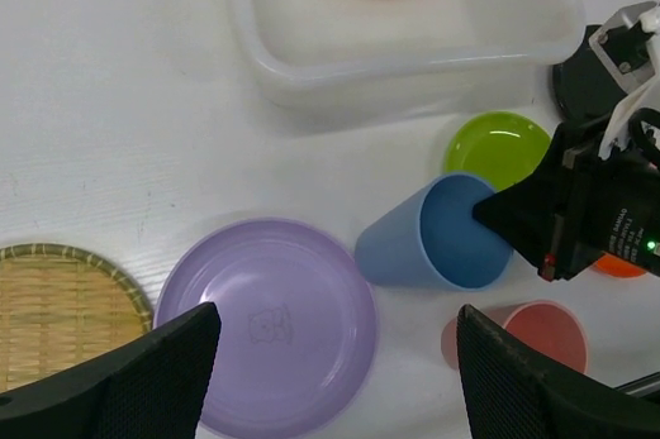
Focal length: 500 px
Does the woven bamboo plate located at column 38, row 310 lie left or right of the jaws? Going by the photo, left.
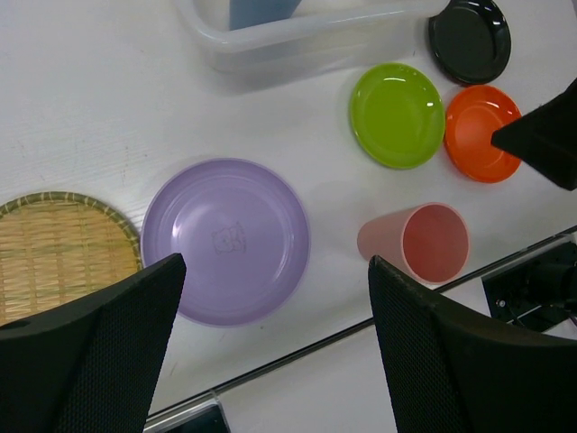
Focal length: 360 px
Does the woven bamboo plate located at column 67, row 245 lie left or right of the jaws? Going by the photo, left.
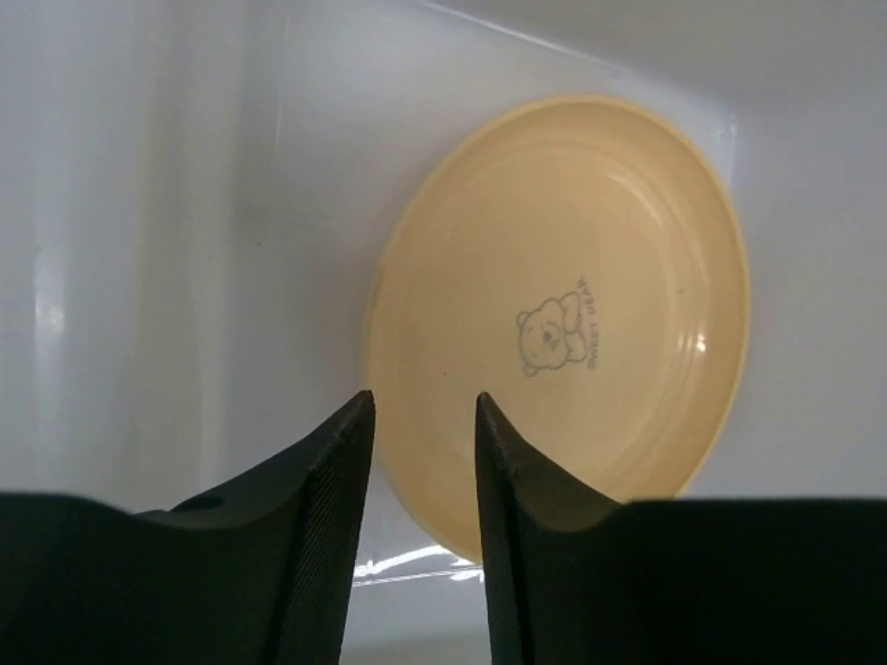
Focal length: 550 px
Does the plate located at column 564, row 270 lie left or right of the jaws? Going by the photo, right.
